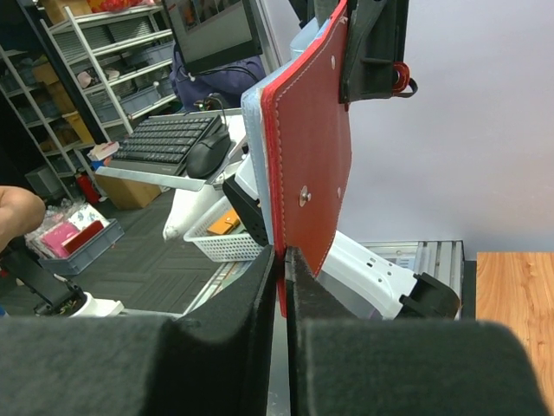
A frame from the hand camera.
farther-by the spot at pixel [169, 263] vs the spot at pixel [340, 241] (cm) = 234
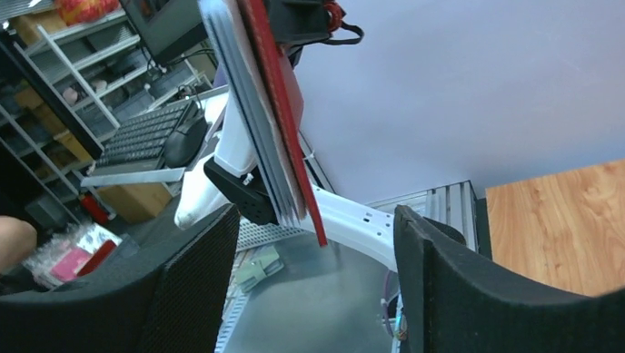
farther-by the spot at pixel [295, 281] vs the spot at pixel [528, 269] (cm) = 24
